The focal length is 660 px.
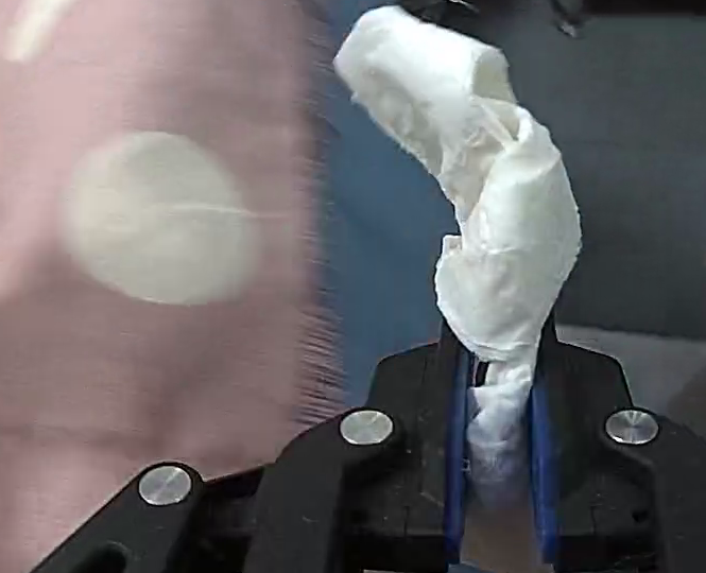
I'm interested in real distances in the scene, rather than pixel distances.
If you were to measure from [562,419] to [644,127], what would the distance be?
3.080ft

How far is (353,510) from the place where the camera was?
0.249 ft

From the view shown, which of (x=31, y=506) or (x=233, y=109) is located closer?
(x=31, y=506)

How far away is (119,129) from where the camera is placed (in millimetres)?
233

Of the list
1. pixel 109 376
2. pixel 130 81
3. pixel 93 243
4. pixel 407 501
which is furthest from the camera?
pixel 130 81

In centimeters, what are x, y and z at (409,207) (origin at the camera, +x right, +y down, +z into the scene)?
(3.4, -4.8, 39.2)

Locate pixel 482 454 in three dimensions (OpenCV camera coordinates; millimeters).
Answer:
(18, 25, 93)

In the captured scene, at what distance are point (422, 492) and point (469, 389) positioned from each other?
21 millimetres

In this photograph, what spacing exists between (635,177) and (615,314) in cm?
21.3

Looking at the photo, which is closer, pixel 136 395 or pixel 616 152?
pixel 136 395

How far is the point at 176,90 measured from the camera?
24.8 cm

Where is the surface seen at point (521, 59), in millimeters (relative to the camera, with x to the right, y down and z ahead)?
(292, -396, 1068)

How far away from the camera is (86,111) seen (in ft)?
0.792

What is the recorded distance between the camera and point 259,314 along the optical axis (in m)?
0.226

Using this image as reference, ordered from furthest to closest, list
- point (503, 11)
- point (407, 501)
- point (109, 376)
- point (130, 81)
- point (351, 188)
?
point (503, 11) → point (351, 188) → point (130, 81) → point (109, 376) → point (407, 501)

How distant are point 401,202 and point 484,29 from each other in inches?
35.76

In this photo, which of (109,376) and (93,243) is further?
(93,243)

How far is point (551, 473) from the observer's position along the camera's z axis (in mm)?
76

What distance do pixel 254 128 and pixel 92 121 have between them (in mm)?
67

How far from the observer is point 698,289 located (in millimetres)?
766

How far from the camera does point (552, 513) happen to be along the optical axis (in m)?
0.072

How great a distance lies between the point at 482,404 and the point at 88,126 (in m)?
0.204

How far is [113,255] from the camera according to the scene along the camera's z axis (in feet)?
0.682
